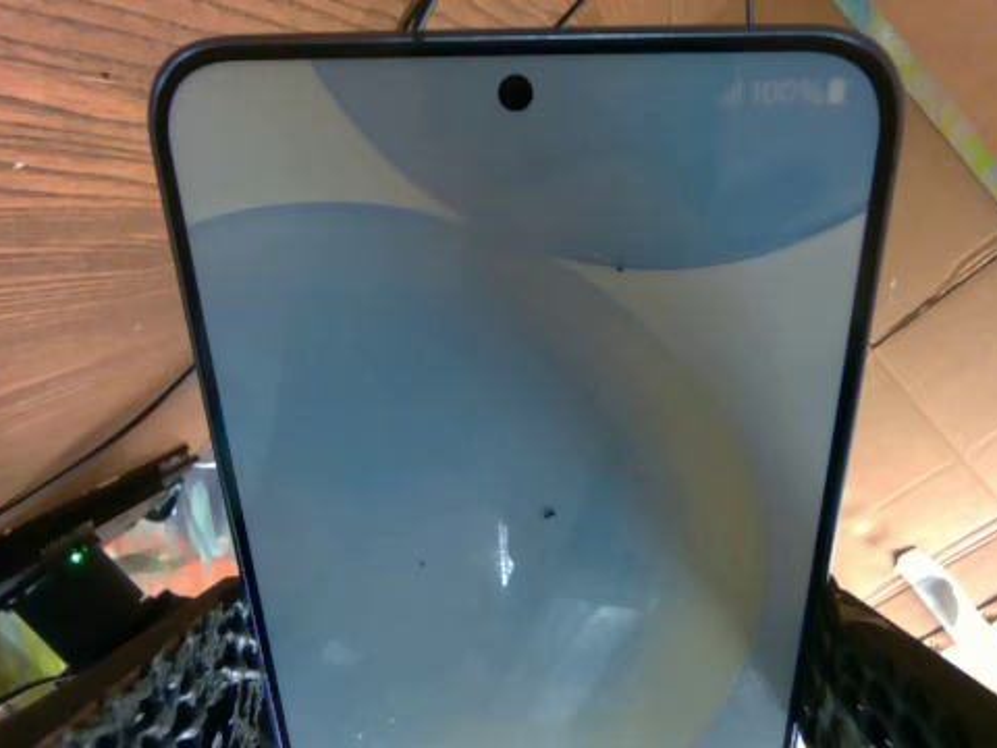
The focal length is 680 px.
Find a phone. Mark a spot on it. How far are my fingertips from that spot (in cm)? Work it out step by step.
Where the fingertips would meet: pixel (539, 614), depth ≈ 9.5 cm
Phone: pixel (528, 235), depth ≈ 7.1 cm
Forward = object depth - fingertip depth = 7.1 - 9.5 = -2.4 cm
Right of the fingertips ≈ -0.1 cm
Down from the fingertips ≈ -4.8 cm
Straight-line distance = √(forward² + right² + down²) = √((-2.4)² + (-0.1)² + (-4.8)²) = 5.4 cm
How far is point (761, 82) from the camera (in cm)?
6.5
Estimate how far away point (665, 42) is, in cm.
6.5
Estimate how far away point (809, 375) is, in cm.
7.4
